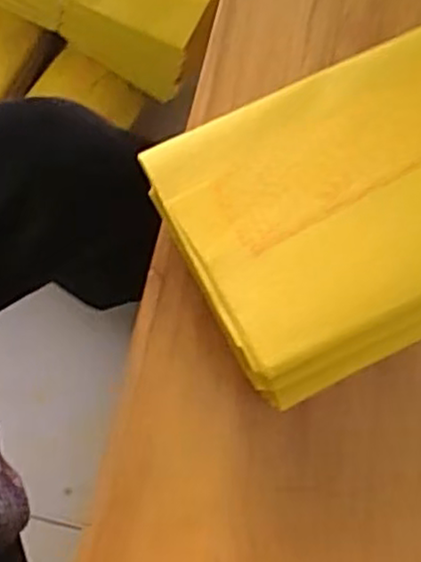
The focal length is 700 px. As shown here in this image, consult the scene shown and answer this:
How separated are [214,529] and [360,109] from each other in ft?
0.727

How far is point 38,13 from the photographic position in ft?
2.347

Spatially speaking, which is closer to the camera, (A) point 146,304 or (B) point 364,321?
(B) point 364,321

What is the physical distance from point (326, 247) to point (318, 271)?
1.3 cm

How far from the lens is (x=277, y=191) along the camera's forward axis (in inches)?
13.51

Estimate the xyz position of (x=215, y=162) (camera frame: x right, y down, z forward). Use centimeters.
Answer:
(0.3, -5.9, 34.5)

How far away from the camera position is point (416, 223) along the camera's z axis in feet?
1.129

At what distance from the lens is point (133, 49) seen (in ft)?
2.280

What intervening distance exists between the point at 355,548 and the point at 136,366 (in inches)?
5.32

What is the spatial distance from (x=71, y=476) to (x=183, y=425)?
46.3 cm

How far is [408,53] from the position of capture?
1.224ft

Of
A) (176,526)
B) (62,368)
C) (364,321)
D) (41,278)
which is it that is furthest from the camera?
(62,368)

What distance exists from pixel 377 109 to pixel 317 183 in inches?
2.19

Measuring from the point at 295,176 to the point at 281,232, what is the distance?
3.0 cm

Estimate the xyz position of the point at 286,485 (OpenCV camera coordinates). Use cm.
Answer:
(3.6, 9.9, 38.2)

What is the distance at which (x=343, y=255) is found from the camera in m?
0.336

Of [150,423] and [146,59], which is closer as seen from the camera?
[150,423]

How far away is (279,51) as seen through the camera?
42.0cm

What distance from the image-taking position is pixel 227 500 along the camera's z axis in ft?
1.240

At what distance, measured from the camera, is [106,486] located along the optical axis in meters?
0.373

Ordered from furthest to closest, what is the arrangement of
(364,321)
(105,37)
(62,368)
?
(62,368) > (105,37) > (364,321)

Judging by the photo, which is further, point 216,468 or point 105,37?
point 105,37

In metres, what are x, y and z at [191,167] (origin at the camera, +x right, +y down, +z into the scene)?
(-0.009, -0.056, 0.344)
